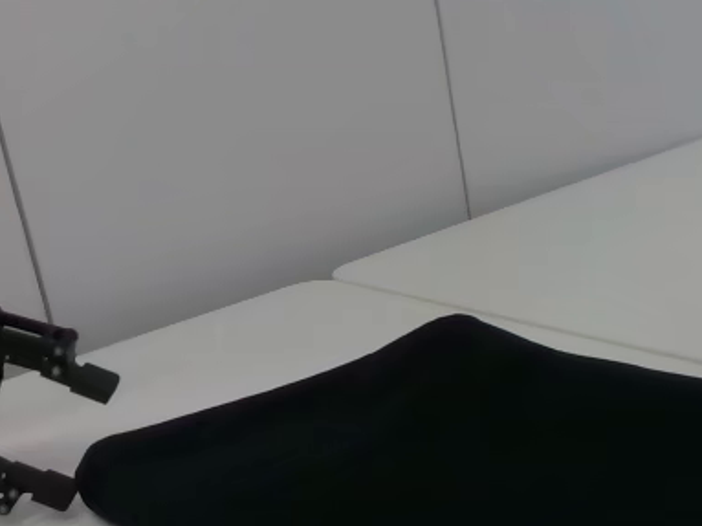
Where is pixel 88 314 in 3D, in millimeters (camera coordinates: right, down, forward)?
(-206, 40, 883)

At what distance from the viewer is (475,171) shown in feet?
3.389

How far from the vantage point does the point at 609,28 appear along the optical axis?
1078 mm

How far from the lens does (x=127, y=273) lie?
0.891 m

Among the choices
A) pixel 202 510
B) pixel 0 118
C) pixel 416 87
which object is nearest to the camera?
pixel 202 510

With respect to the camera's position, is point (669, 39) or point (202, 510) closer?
point (202, 510)

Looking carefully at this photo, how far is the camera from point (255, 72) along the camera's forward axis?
2.990ft

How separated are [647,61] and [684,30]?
5.6 centimetres

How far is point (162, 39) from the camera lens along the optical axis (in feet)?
2.855

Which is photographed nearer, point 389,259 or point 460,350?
point 460,350

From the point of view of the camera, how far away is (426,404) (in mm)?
590

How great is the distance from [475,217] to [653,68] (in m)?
0.252

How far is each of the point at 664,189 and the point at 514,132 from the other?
0.151 meters

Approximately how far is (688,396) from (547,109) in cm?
55.9

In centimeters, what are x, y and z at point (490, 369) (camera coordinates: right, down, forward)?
(7.9, 6.0, 62.6)

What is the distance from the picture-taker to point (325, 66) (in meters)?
0.940

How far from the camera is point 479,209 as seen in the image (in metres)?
1.043
